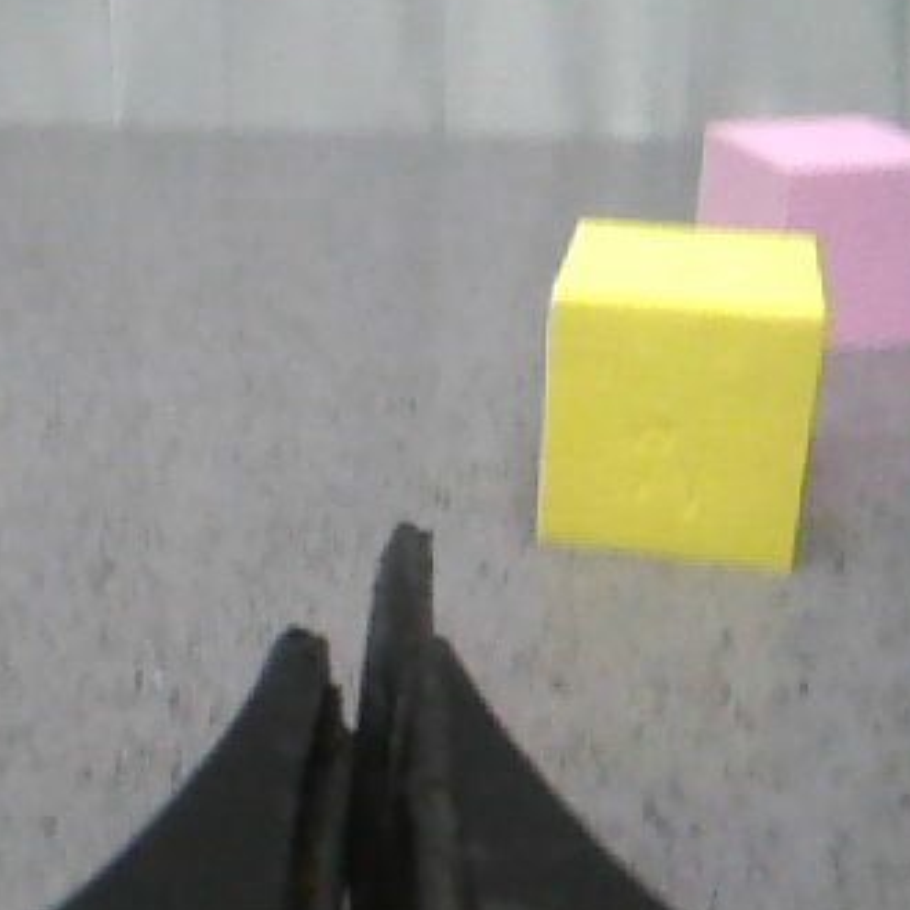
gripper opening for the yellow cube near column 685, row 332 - 0.06 m
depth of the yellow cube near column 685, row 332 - 0.30 m
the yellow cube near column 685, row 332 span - 0.08 m
